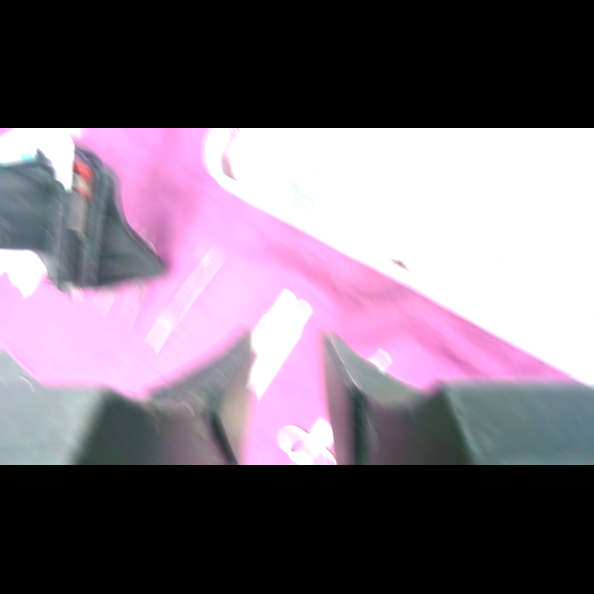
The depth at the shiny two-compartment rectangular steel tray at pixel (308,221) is 0.231 m.
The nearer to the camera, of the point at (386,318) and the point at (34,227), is the point at (34,227).
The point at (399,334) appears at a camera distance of 0.265 m.
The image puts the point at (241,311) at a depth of 0.301 m.
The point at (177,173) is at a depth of 0.314 m.
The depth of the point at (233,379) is 0.088 m.
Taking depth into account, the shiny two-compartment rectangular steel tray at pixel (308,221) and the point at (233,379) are 0.167 m apart.
